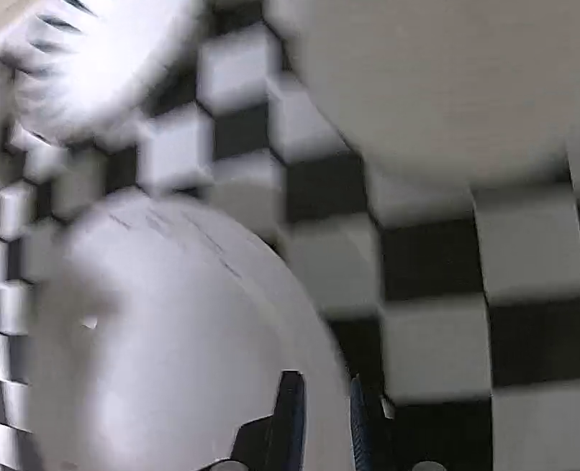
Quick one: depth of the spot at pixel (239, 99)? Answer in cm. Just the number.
22.9
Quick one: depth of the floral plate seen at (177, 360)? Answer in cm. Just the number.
16.4
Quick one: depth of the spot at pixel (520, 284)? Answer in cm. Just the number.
16.1
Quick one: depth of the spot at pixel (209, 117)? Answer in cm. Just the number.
23.6
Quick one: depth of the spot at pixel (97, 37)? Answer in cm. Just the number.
29.4
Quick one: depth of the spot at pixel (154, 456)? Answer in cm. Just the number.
16.9
